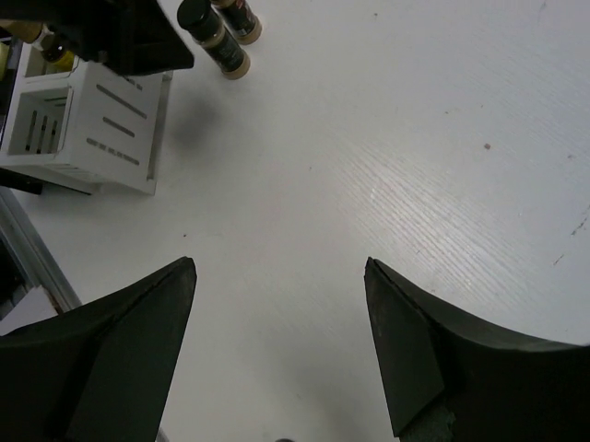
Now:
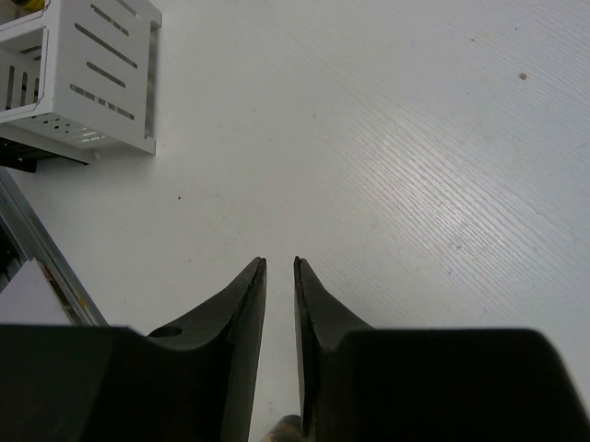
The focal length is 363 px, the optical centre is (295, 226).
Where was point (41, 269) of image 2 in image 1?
[48, 296]
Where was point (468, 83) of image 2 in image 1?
[443, 148]
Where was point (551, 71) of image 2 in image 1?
[510, 143]
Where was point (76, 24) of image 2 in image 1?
[97, 85]
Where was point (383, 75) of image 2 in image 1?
[370, 136]
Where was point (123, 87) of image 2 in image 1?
[133, 136]
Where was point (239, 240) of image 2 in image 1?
[239, 277]
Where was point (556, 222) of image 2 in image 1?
[514, 272]
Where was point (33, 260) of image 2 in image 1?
[40, 287]
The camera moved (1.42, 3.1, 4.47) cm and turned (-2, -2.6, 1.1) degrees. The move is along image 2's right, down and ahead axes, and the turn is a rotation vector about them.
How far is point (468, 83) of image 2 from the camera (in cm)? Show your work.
Match in image 1: (443, 148)
Lens distortion: small
With the camera's turn undone = (443, 148) rotated by (2, 2.6, -1.1) degrees = (462, 130)
Parallax in y = 130 - 83 = 47 px
Pixels from centre = 130 - 226 = -96 px
Depth = (focal length · move down - pixels from centre · move ahead) / parallax = (363 · 3.1 - (-96) · 4.47) / 47 = (1125.3 - (-429.12)) / 47 = 1554.42 / 47 = 33.1 cm
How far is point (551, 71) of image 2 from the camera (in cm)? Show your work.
Match in image 1: (510, 143)
Lens distortion: small
With the camera's turn undone = (510, 143) rotated by (2, 2.6, -1.1) degrees = (533, 123)
Parallax in y = 123 - 71 = 52 px
Pixels from centre = 123 - 226 = -103 px
Depth = (focal length · move down - pixels from centre · move ahead) / parallax = (363 · 3.1 - (-103) · 4.47) / 52 = (1125.3 - (-460.41)) / 52 = 1585.71 / 52 = 30.5 cm
